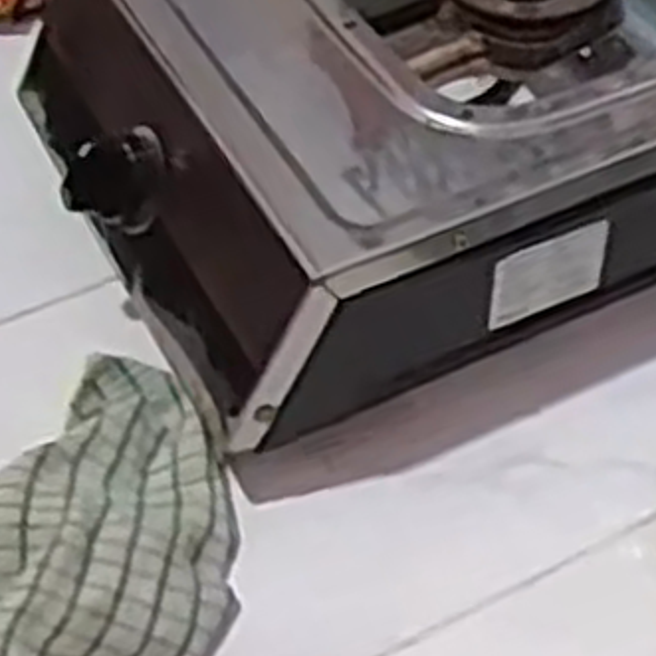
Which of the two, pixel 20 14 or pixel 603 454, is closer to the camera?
pixel 603 454

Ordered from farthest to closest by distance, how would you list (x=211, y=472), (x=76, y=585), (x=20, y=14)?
(x=20, y=14), (x=211, y=472), (x=76, y=585)

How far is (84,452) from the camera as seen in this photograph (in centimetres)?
61.2

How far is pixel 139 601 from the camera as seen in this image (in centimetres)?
56.5

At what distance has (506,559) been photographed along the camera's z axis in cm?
60.0

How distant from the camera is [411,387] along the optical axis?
63.6cm

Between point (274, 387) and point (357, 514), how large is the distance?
0.074 metres

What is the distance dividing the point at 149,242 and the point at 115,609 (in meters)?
0.179

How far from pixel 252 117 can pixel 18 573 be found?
22.9 cm

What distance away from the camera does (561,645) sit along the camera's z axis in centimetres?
57.7

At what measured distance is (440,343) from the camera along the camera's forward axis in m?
0.628

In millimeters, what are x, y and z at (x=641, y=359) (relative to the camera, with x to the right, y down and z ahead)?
(148, 15, 669)

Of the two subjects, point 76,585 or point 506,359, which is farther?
point 506,359

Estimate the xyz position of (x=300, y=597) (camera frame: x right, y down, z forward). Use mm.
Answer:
(-11, 111, 591)

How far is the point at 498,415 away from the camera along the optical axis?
65.1cm

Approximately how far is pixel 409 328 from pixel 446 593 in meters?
0.113

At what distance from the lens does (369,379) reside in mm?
626

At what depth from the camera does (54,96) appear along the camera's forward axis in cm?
76.3

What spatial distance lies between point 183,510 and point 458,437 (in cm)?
13.0

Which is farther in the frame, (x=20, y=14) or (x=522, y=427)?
(x=20, y=14)

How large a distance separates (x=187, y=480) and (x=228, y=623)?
72mm

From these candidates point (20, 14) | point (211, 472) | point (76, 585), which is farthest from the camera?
point (20, 14)

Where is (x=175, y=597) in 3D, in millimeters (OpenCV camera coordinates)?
(-60, 106, 569)
